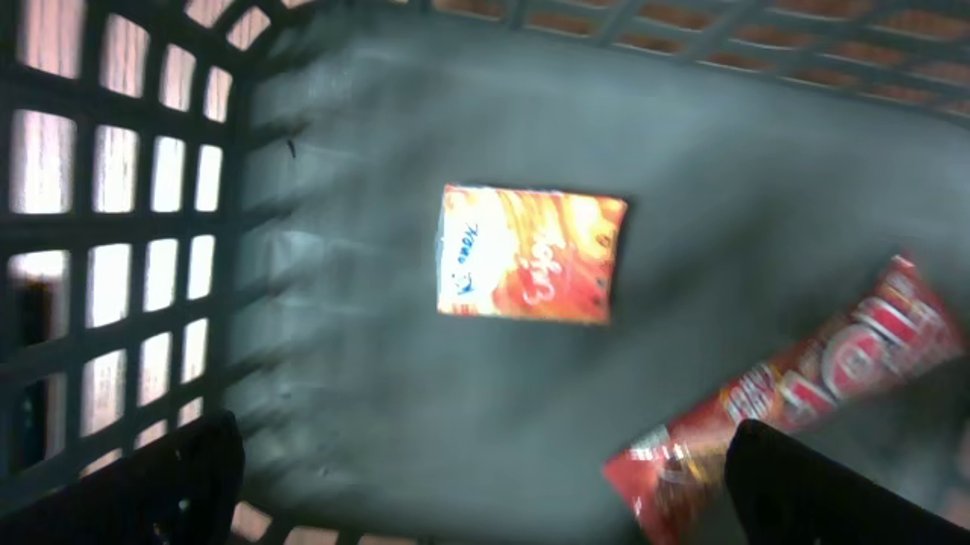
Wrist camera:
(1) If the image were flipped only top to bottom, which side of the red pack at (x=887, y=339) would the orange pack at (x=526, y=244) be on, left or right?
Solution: Left.
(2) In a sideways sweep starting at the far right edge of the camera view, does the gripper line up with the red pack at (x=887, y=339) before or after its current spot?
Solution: Before.
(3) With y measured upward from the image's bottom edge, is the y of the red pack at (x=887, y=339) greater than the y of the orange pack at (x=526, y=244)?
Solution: No.
